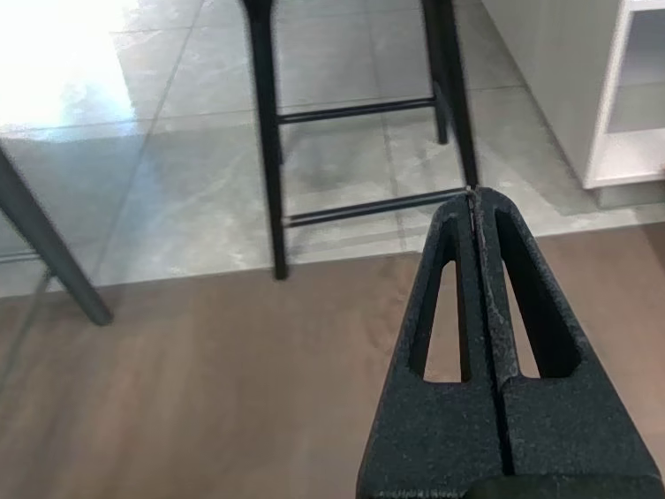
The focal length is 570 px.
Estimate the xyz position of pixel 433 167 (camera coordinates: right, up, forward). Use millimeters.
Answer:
(241, 197, 1337)

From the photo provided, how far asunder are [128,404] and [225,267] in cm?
31.1

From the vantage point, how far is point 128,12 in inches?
86.75

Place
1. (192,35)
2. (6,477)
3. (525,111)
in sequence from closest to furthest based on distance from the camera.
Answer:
(6,477) < (525,111) < (192,35)

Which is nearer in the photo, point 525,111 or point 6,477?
point 6,477

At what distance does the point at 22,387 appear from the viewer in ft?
3.490

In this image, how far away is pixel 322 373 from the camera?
984 mm

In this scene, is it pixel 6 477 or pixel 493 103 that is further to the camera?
pixel 493 103

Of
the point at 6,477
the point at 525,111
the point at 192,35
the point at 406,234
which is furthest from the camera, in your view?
the point at 192,35

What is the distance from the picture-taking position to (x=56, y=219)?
1.375 m

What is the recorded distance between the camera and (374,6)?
2031 millimetres

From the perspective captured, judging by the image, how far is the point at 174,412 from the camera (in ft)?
3.207

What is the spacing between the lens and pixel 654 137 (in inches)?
43.45

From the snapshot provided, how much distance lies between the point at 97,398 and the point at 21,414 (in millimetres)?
116

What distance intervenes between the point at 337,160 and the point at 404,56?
0.555 metres

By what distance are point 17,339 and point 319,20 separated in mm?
1404

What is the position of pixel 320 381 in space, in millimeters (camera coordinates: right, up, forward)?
(-17, -219, 973)

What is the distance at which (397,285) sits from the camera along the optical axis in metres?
1.094

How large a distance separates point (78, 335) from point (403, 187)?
703 millimetres

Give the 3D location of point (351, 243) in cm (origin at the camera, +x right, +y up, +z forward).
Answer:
(4.2, 1.4, 119.1)

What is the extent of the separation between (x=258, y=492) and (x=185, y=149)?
0.925 m

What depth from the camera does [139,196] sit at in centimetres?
139.6

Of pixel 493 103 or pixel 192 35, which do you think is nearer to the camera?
pixel 493 103
